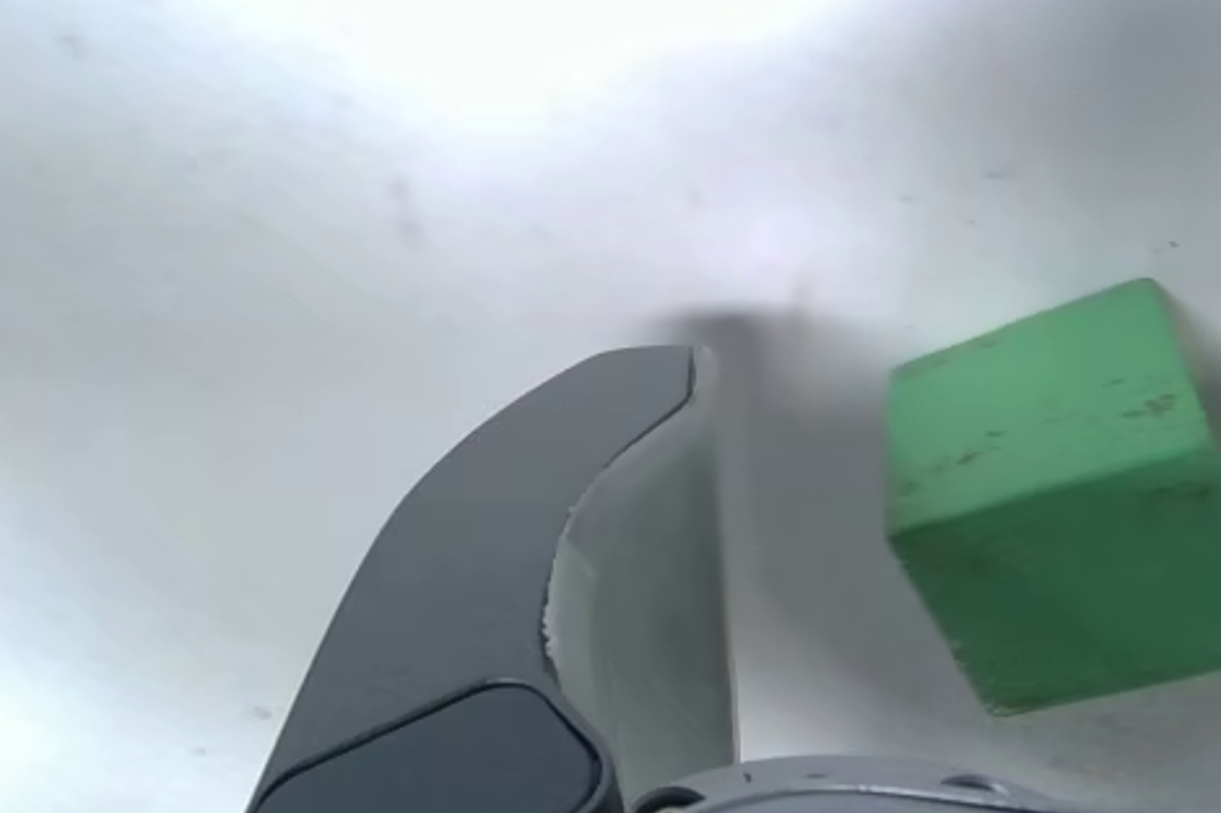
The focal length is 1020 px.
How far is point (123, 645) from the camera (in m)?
0.237
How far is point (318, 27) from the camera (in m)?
0.140
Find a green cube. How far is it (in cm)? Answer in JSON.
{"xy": [1061, 510], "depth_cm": 11.9}
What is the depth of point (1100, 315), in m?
0.139
